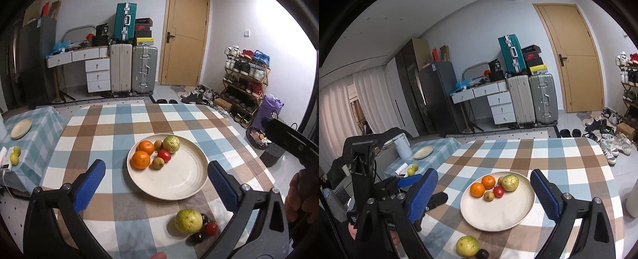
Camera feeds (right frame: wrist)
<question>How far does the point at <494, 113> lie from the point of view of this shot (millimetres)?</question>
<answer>1920</answer>
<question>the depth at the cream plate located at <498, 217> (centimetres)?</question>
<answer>25.3</answer>
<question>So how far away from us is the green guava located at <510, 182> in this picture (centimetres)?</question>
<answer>30.1</answer>
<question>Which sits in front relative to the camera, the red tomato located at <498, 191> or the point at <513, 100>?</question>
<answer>red tomato located at <498, 191></answer>
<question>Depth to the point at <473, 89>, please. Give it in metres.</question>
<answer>1.823</answer>
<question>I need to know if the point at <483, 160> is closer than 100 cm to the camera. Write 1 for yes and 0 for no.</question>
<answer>1</answer>
